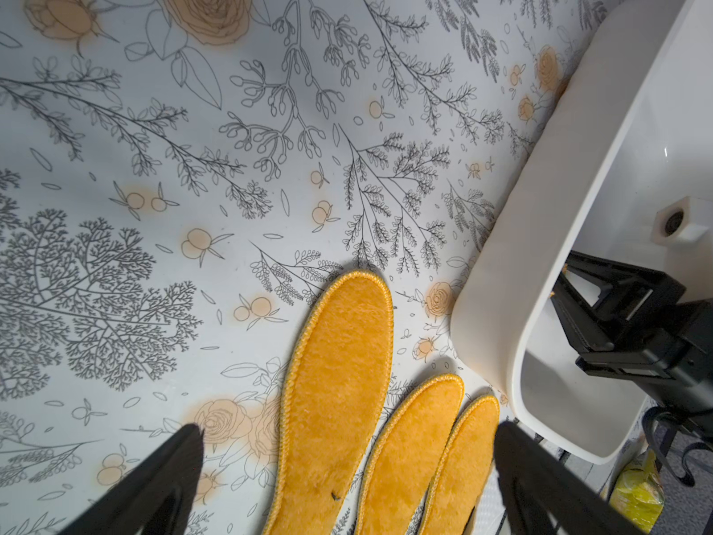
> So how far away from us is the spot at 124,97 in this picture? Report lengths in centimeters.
12.4 cm
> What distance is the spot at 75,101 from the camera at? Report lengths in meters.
0.116 m
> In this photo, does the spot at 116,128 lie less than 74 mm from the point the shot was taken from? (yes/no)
no
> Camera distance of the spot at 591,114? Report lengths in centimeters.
21.4 cm
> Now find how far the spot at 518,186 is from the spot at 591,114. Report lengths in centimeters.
6.0 cm
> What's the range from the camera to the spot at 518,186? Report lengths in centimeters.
24.5 cm
